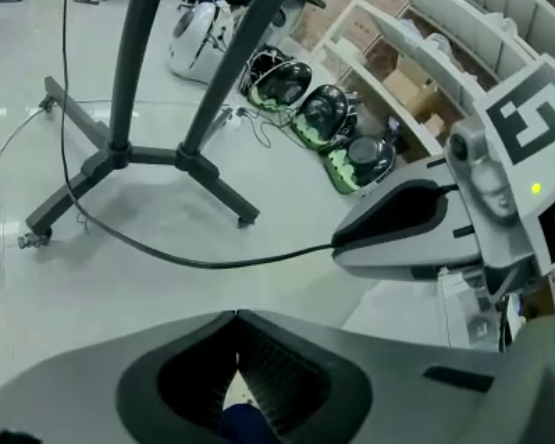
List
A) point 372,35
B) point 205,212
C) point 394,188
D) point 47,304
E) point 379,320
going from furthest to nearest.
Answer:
point 372,35 > point 379,320 > point 205,212 > point 47,304 > point 394,188

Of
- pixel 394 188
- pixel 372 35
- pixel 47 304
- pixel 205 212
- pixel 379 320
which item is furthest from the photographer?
pixel 372 35

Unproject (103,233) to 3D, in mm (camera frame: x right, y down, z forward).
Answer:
(-518, 42, 506)

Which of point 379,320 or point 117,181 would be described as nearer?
point 117,181

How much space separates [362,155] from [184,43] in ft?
4.481

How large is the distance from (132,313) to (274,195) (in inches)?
32.78

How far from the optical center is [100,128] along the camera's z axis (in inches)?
19.03

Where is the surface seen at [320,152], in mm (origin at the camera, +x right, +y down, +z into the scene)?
(359, -558, 1677)

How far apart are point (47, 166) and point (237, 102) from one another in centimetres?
124.1

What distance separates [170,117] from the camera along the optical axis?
2.939 feet

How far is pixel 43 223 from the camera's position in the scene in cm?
31.9

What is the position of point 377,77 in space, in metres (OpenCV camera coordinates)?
(1.150, -1.535, 1.973)

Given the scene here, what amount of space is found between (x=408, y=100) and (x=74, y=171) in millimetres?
1998

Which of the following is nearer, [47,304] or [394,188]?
[394,188]

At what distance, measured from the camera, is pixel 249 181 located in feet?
3.383

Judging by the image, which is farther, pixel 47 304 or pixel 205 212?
pixel 205 212

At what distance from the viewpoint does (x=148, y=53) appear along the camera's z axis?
1047mm

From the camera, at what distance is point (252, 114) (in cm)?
139.0

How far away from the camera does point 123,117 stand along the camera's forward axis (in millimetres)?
385

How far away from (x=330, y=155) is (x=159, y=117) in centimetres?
121.3

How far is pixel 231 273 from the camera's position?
0.734 meters

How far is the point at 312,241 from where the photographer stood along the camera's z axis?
1.109m

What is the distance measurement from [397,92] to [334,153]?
69.4cm
